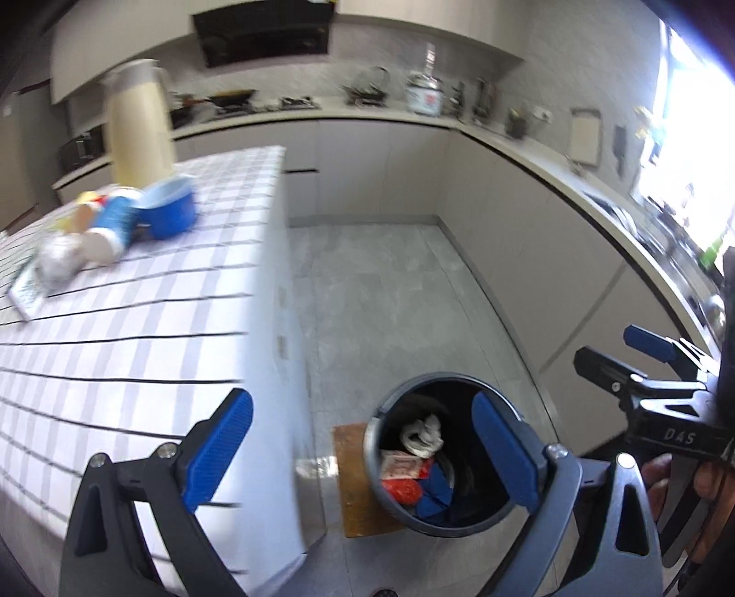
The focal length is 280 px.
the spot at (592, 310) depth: 72.8 cm
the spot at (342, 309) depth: 133.3 cm
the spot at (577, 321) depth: 81.0 cm
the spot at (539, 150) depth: 119.1 cm
